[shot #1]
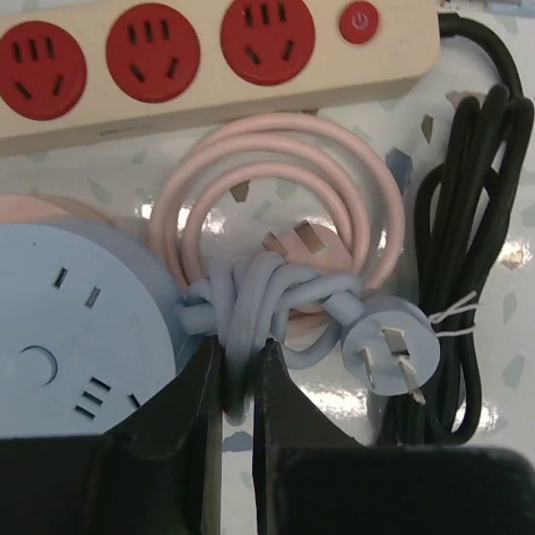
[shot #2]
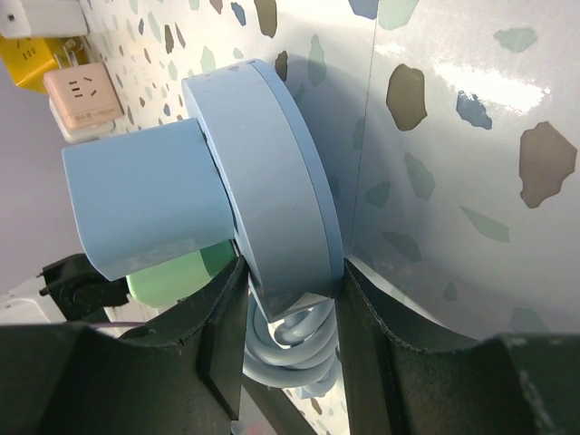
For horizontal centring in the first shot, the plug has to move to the left.
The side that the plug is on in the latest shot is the left.
